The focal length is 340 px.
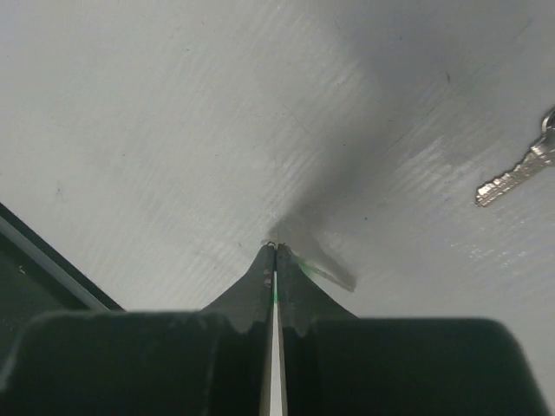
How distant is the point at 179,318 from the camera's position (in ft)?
0.110

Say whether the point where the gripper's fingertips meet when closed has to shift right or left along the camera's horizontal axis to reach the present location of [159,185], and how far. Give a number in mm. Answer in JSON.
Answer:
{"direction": "left", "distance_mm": 61}

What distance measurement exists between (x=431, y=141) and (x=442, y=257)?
0.178 feet

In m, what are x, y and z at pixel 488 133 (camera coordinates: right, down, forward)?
(0.082, -0.031, 0.131)

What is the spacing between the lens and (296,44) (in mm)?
136

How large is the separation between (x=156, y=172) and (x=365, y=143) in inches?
4.19

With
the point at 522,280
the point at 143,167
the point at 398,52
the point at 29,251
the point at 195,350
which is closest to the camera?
the point at 195,350

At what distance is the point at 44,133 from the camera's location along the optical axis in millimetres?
186

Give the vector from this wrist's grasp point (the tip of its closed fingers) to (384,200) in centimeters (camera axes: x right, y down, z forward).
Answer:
(4.9, -2.3, 0.2)

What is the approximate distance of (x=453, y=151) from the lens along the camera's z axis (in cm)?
13.7

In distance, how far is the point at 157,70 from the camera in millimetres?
155

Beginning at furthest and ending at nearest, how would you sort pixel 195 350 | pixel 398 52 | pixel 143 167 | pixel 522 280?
1. pixel 143 167
2. pixel 522 280
3. pixel 398 52
4. pixel 195 350

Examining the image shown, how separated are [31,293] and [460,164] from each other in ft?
0.938

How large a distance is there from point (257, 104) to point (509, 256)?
129mm

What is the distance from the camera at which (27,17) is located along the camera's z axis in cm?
16.2

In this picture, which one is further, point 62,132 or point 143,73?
point 62,132

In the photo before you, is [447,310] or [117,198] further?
[117,198]

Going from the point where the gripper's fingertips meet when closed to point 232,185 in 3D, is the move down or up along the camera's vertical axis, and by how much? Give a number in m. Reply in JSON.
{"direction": "up", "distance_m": 0.031}

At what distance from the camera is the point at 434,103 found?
132 mm

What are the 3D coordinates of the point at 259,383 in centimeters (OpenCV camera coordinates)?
(-0.3, 3.2, 6.2)

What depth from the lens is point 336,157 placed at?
15.0 centimetres

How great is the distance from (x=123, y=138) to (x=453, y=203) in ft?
0.530

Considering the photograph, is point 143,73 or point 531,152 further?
point 143,73

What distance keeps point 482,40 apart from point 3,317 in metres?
0.350

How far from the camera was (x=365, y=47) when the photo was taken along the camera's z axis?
13.1cm

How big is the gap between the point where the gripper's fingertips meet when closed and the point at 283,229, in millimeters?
23

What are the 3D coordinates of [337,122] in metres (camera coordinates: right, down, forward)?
(0.025, -0.038, 0.144)
